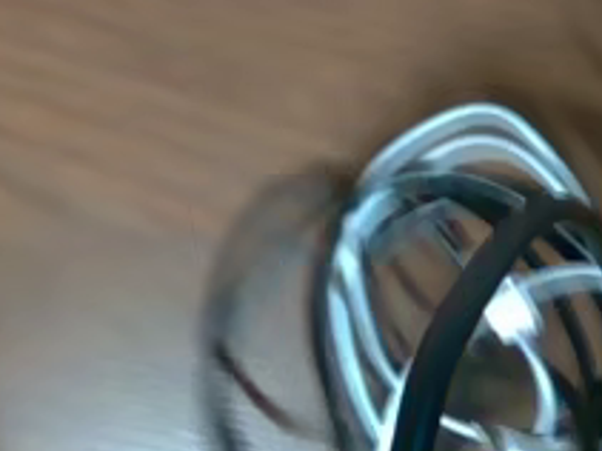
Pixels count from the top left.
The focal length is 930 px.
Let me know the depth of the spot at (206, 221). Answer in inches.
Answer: 14.1
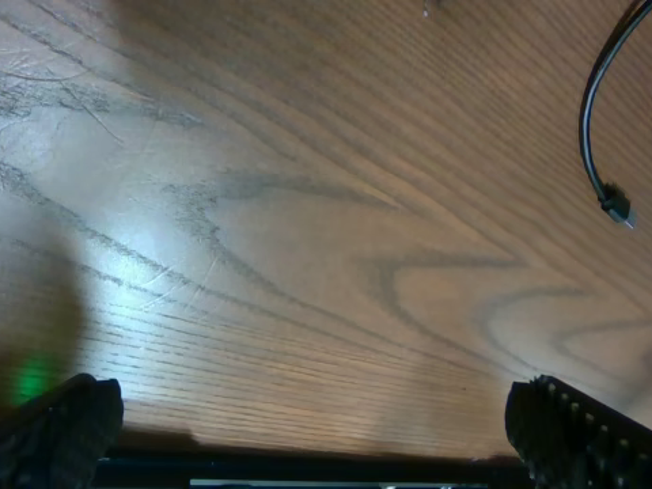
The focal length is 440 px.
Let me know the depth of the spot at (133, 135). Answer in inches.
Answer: 6.5
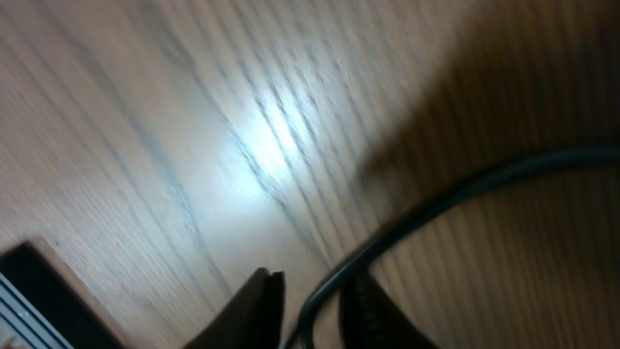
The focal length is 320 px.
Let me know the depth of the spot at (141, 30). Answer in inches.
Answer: 4.6
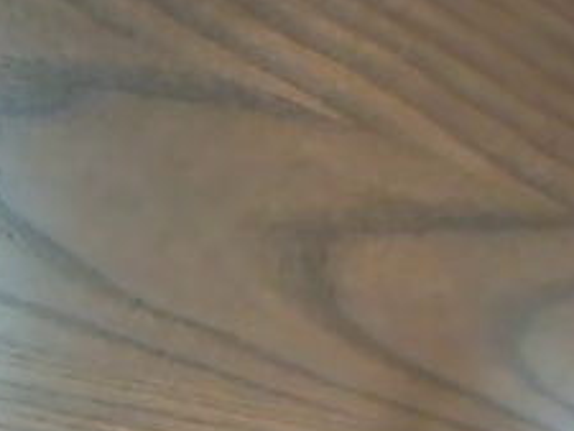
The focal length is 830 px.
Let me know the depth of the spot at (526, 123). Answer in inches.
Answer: 10.4
